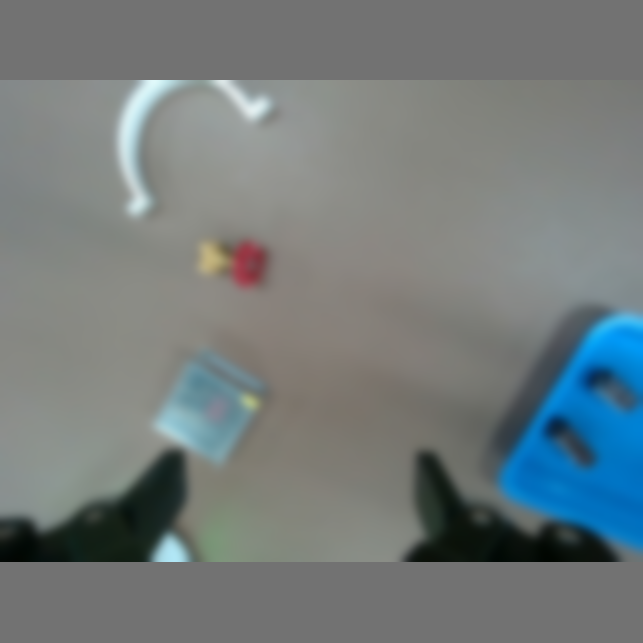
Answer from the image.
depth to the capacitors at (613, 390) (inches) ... 17.3
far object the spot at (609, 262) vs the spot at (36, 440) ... spot at (36, 440)
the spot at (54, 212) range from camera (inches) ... 18.6
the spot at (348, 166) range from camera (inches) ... 16.9
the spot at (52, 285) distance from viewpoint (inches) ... 19.7
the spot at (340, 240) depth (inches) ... 17.8
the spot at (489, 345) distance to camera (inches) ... 18.6
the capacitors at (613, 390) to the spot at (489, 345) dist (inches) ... 5.6
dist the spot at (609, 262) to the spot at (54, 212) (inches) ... 25.8
